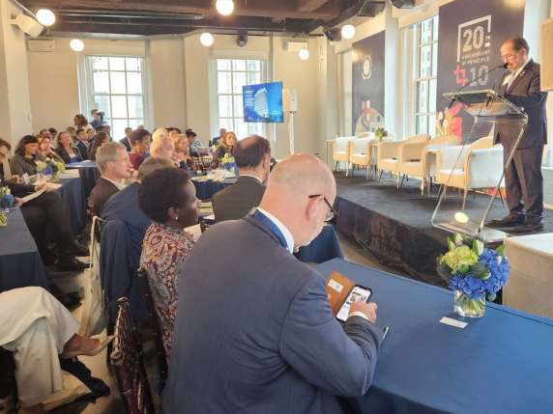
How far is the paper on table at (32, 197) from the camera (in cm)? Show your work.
Endpoints: (19, 202), (45, 190)
Physical size ~ 27.7 cm
Size in the image = sqrt((45 - 19)**2 + (202 - 190)**2) = 29 px
Focal length ~ 450 px
Distance from the camera = focal length * physical size / size in the image = 450 * 27.7 / 29 = 429.8 cm
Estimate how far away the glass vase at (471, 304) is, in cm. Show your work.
Endpoints: (453, 303), (486, 303)
Physical size ~ 11.0 cm
Size in the image = 486 - 453 = 33 px
Distance from the camera = focal length * physical size / size in the image = 450 * 11.0 / 33 = 150.0 cm
